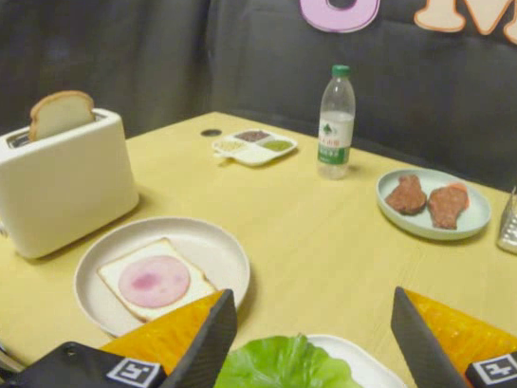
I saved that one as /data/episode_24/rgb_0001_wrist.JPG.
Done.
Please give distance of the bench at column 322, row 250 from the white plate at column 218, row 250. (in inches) Approximately 5.5 inches.
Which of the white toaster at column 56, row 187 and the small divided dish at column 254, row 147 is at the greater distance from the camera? The farther one is the small divided dish.
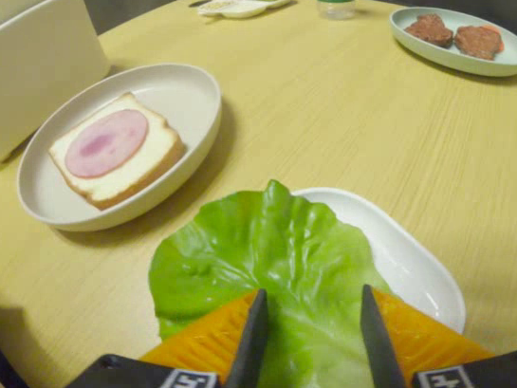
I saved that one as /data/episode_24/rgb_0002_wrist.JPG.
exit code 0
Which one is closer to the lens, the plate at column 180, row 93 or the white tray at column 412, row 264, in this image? Closer: the white tray
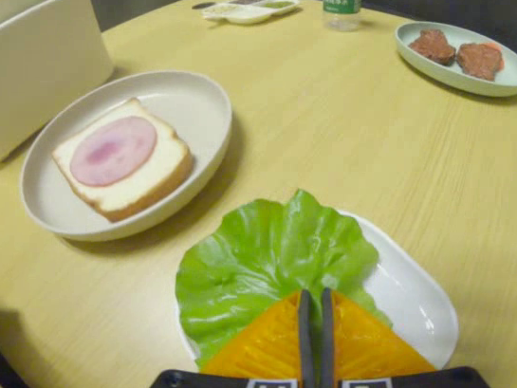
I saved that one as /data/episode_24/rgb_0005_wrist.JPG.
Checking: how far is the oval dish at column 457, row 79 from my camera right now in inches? 11.0 inches or so.
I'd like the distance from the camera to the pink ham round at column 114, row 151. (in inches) Around 9.8 inches.
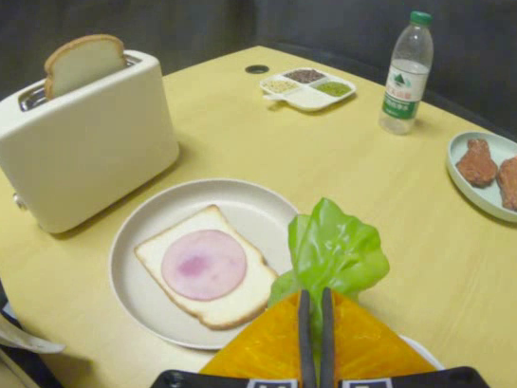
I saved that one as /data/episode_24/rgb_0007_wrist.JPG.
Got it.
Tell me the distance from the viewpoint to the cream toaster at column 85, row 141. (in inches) It's about 11.4 inches away.
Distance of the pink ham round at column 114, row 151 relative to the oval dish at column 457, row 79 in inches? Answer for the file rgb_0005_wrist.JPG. 14.4 inches or so.
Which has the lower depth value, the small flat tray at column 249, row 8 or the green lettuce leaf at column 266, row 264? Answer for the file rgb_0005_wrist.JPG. The green lettuce leaf, by the look of it.
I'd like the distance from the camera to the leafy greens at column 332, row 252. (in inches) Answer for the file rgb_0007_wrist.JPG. I'd estimate 6.6 inches.
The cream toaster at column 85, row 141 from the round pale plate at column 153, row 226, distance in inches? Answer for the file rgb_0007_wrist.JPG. Somewhere around 5.1 inches.
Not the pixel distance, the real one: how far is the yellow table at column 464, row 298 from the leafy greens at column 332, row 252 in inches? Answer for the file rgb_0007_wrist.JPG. Best guess: 8.8 inches.
